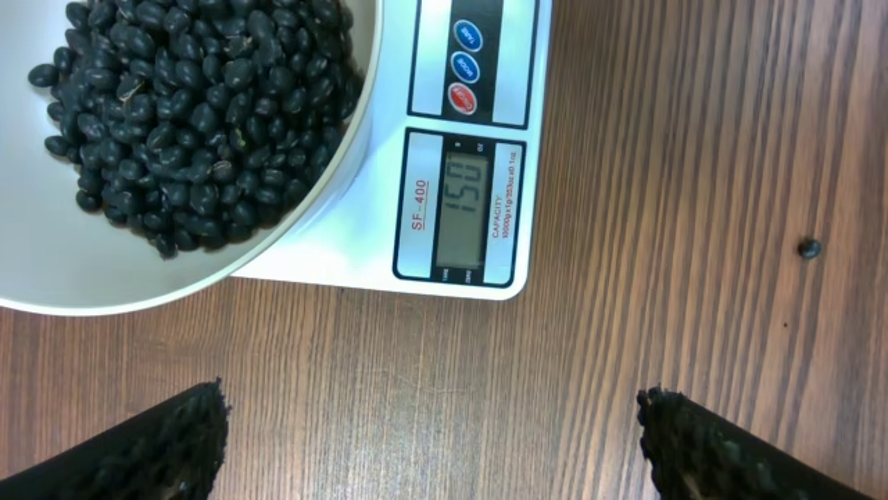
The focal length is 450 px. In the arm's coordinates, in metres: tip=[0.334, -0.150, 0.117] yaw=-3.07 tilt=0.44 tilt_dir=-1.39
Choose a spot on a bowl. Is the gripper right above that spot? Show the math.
Bowl: at (81, 270)
Spot straight below the gripper: (457, 316)
Offset right in the image ≈ -0.124 m
Offset up in the image ≈ 0.026 m
Image right, in the arm's axes = (cos(yaw), sin(yaw)) = (cos(-3.07), sin(-3.07)) = (-0.997, -0.072)
Image up, in the arm's axes = (-sin(yaw), cos(yaw)) = (0.072, -0.997)
Move = offset right × image right + offset up × image up = -0.124 × (-0.997, -0.072) + 0.026 × (0.072, -0.997) = (0.126, -0.017) m
Target = tip + move = (0.334, -0.150) + (0.126, -0.017) = (0.460, -0.167) m
Length of the move = √(0.126² + (-0.017)²) = 0.127 m
Lined up (within 0.02 m)? 0.127 ≥ 0.02, so no
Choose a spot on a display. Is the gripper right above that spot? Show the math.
Display: at (461, 227)
Spot straight below the gripper: (457, 316)
Offset right in the image ≈ 0.002 m
Offset up in the image ≈ 0.044 m
Image right, in the arm's axes = (cos(yaw), sin(yaw)) = (cos(-3.07), sin(-3.07)) = (-0.997, -0.072)
Image up, in the arm's axes = (-sin(yaw), cos(yaw)) = (0.072, -0.997)
Move = offset right × image right + offset up × image up = 0.002 × (-0.997, -0.072) + 0.044 × (0.072, -0.997) = (0.001, -0.044) m
Target = tip + move = (0.334, -0.150) + (0.001, -0.044) = (0.335, -0.194) m
Length of the move = √(0.001² + (-0.044)²) = 0.044 m
Lined up (within 0.02 m)? 0.044 ≥ 0.02, so no
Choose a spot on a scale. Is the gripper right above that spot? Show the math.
Scale: at (423, 231)
Spot straight below the gripper: (457, 316)
Offset right in the image ≈ -0.015 m
Offset up in the image ≈ 0.041 m
Image right, in the arm's axes = (cos(yaw), sin(yaw)) = (cos(-3.07), sin(-3.07)) = (-0.997, -0.072)
Image up, in the arm's axes = (-sin(yaw), cos(yaw)) = (0.072, -0.997)
Move = offset right × image right + offset up × image up = -0.015 × (-0.997, -0.072) + 0.041 × (0.072, -0.997) = (0.018, -0.040) m
Target = tip + move = (0.334, -0.150) + (0.018, -0.040) = (0.352, -0.190) m
Length of the move = √(0.018² + (-0.040)²) = 0.044 m
Lined up (within 0.02 m)? 0.044 ≥ 0.02, so no
